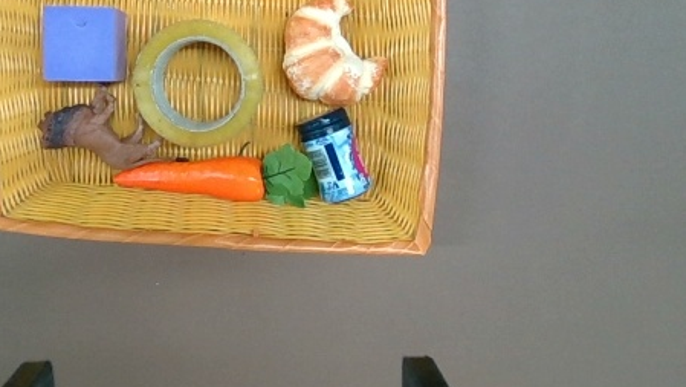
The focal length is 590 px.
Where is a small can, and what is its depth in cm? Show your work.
Position in the image: (329, 138)
Opposite edges: (321, 116), (350, 198)
Apparent span = √((350 - 321)² + (198 - 116)²) = 87 px
Actual span ≈ 7.7 cm
Distance from the camera = focal length · actual span / apparent span = 590 · 7.7 / 87 = 52.2 cm
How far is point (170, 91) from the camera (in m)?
0.557
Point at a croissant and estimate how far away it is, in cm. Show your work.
Position in the image: (324, 72)
Opposite edges: (296, 10), (357, 100)
Apparent span = √((357 - 296)² + (100 - 10)²) = 109 px
Actual span ≈ 9.6 cm
Distance from the camera = focal length · actual span / apparent span = 590 · 9.6 / 109 = 52.0 cm
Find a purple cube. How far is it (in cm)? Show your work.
Position in the image: (84, 39)
Opposite edges: (43, 43), (126, 43)
Apparent span = 126 - 43 = 83 px
Actual span ≈ 6.8 cm
Distance from the camera = focal length · actual span / apparent span = 590 · 6.8 / 83 = 48.3 cm
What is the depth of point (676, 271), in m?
0.582
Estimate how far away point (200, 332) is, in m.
0.589
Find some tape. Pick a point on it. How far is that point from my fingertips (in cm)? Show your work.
Where the fingertips would meet: pixel (230, 367), depth ≈ 16.4 cm
Tape: pixel (190, 133), depth ≈ 52.5 cm
Forward = object depth - fingertip depth = 52.5 - 16.4 = 36.1 cm
Right of the fingertips ≈ -5.9 cm
Down from the fingertips ≈ -7.6 cm
Distance = √(forward² + right² + down²) = √(36.1² + (-5.9)² + (-7.6)²) = 37.4 cm
